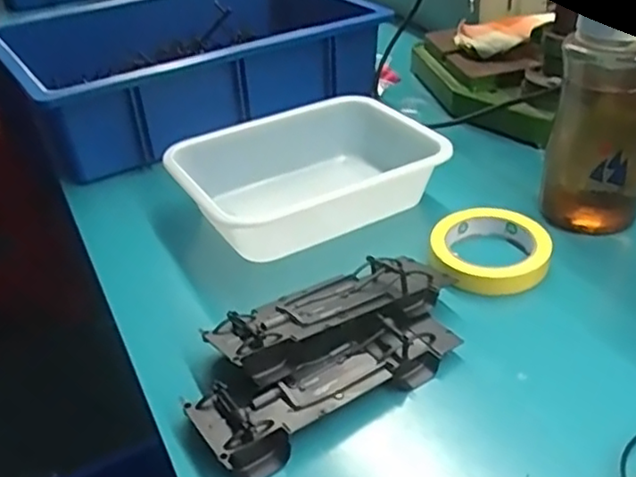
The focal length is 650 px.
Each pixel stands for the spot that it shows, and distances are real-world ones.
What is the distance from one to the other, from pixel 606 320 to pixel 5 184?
136.7 cm

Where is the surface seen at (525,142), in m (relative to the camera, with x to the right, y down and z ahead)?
(0.235, -0.109, 0.729)

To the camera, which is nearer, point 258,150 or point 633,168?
point 633,168

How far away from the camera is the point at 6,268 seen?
4.817ft

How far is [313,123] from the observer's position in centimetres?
69.2

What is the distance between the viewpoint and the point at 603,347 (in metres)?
0.48

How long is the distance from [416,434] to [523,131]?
1.393ft

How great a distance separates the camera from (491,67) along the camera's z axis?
795mm

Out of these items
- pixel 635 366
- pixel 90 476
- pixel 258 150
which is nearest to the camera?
pixel 635 366

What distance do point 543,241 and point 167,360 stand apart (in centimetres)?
32.8

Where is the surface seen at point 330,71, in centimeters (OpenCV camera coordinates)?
(1.6, -20.9, 81.4)

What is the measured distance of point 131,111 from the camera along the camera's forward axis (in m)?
0.69

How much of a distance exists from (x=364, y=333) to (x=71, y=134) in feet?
1.25

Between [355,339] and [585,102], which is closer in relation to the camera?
[355,339]

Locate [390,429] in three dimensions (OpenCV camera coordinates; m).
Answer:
(0.049, 0.129, 0.433)

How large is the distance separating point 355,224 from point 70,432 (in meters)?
0.99

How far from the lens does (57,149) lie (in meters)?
0.70

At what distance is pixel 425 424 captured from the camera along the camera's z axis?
43.2 centimetres

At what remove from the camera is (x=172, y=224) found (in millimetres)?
656

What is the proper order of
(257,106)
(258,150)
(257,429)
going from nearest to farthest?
(257,429), (258,150), (257,106)

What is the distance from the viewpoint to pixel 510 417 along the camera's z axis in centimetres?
42.9

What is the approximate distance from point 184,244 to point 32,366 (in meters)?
0.84

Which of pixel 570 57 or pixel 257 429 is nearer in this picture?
pixel 257 429
